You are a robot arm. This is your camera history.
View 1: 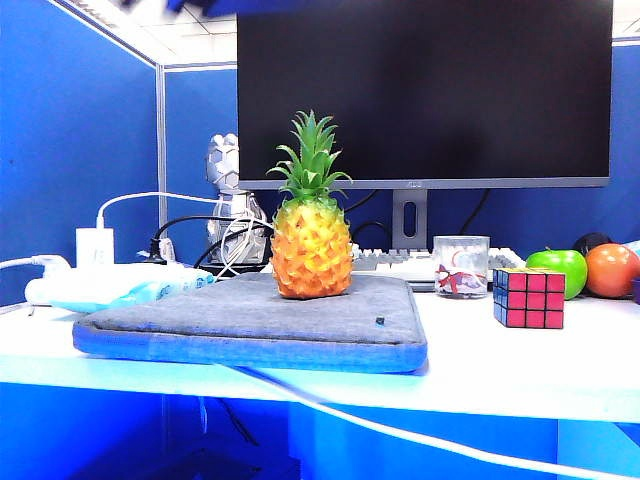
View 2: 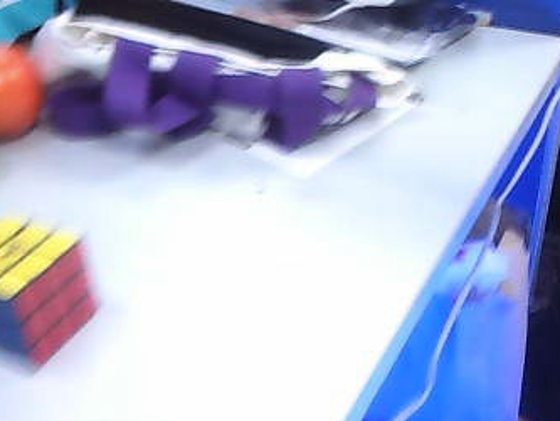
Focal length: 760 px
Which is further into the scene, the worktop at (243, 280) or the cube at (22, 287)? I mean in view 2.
The worktop
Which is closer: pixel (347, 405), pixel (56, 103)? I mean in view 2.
Pixel (347, 405)
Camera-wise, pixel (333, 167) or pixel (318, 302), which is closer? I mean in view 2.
Pixel (318, 302)
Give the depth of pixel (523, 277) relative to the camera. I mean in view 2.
72.6 centimeters
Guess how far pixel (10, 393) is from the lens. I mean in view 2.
42.8 centimeters
